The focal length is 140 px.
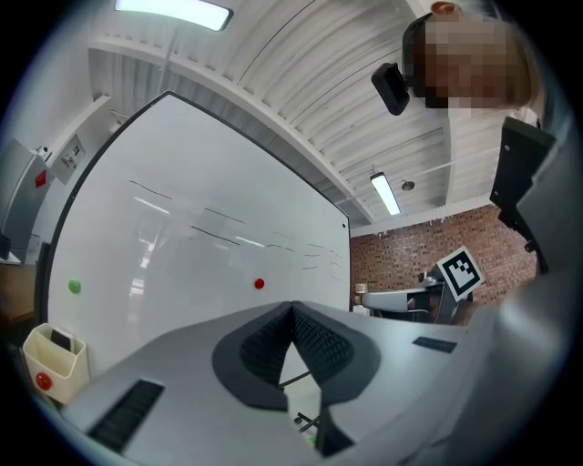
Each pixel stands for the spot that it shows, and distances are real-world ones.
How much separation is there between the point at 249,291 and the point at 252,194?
0.341 meters

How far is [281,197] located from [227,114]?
1.921m

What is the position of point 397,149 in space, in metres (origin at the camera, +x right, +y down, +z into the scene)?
(1.664, -1.306, 1.669)

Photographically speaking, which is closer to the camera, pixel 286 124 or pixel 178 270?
pixel 178 270

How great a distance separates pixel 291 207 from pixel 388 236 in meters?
3.527

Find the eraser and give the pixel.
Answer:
[61, 340]

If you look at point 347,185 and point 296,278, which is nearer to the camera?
point 296,278

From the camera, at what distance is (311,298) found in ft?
1.946

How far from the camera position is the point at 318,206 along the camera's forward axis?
0.798 meters

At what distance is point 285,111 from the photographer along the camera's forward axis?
143.9cm

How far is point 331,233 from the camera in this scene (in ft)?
2.745

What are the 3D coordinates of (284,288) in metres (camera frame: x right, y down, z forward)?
(-0.030, 0.218, 0.501)

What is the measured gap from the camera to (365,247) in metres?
3.439

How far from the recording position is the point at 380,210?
128.02 inches

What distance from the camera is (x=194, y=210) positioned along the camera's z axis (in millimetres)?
338

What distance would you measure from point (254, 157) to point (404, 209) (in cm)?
395.1

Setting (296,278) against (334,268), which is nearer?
(296,278)

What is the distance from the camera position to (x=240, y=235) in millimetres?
425
